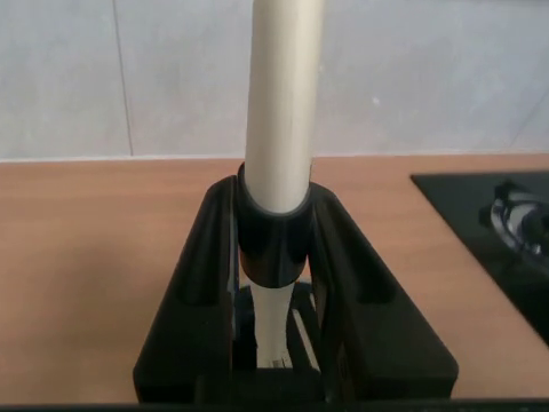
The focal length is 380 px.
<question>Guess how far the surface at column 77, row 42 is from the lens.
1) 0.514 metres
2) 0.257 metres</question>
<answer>1)</answer>
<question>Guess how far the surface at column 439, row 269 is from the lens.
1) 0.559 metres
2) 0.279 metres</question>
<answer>1)</answer>
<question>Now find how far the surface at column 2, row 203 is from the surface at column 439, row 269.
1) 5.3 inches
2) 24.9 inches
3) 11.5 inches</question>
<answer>2)</answer>
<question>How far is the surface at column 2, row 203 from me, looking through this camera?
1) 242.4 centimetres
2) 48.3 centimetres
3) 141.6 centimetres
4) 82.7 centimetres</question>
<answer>2)</answer>
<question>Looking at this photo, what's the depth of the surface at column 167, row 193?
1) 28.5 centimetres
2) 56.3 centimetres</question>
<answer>2)</answer>
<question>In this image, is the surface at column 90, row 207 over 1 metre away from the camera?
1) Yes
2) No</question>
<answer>2)</answer>
